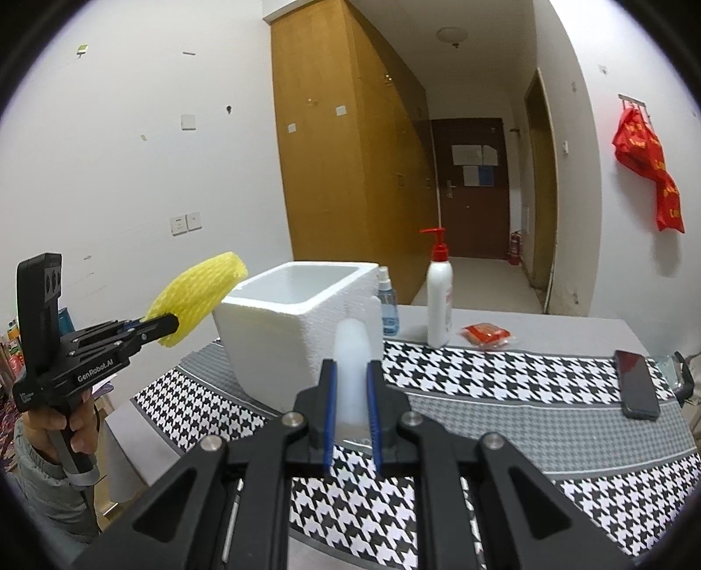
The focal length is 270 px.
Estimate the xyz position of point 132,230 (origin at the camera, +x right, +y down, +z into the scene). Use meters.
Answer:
(-0.918, -0.283, 0.821)

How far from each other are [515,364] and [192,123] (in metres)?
1.56

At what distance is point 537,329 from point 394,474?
50.9 cm

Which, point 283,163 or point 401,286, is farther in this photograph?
point 401,286

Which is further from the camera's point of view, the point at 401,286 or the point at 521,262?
the point at 521,262

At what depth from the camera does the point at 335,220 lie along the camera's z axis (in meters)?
1.58

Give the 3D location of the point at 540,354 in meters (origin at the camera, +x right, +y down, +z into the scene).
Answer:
(0.321, 0.094, 0.366)

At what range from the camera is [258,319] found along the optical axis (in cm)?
27.0

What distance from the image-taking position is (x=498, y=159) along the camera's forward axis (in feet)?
9.52

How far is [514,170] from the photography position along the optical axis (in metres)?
2.85

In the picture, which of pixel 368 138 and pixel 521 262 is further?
pixel 521 262

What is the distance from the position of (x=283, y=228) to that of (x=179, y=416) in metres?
1.53

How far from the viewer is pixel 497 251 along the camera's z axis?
3.42 m

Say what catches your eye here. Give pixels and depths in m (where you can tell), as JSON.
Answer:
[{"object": "red packet", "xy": [486, 333], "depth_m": 0.413}, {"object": "white foam tube", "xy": [351, 368], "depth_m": 0.119}, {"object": "houndstooth cloth", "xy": [482, 386], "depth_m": 0.334}, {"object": "yellow net", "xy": [197, 294]}, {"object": "foam box", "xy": [272, 333], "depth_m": 0.266}, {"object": "blue spray bottle", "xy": [388, 303]}]

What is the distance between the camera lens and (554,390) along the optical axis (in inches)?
11.17

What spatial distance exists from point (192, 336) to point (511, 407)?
1.32 metres

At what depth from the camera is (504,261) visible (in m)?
3.34

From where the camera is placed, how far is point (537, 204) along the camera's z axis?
2.07 metres
